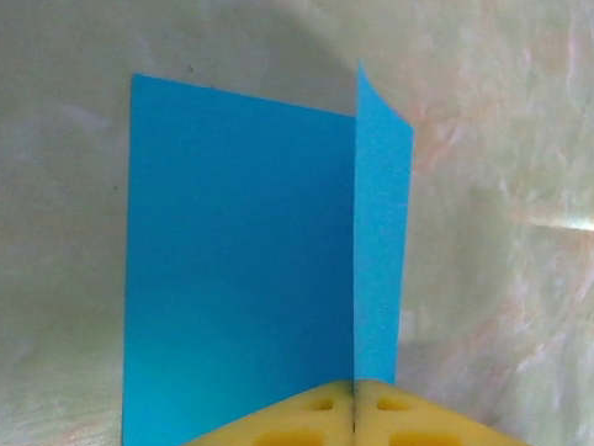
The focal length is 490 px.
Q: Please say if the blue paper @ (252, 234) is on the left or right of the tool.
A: Left
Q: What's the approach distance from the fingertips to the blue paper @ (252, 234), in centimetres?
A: Approx. 4.2cm
